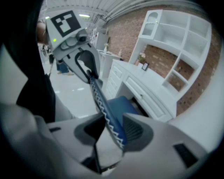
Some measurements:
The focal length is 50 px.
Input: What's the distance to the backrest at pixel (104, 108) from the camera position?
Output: 10.2 centimetres
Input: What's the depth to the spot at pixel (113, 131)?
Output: 7.9 centimetres
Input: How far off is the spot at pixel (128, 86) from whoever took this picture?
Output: 58.8 centimetres
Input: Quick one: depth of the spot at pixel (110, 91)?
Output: 99.7 centimetres
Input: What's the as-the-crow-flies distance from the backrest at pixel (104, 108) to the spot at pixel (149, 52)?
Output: 128.4 centimetres
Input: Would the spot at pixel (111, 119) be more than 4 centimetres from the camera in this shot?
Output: Yes
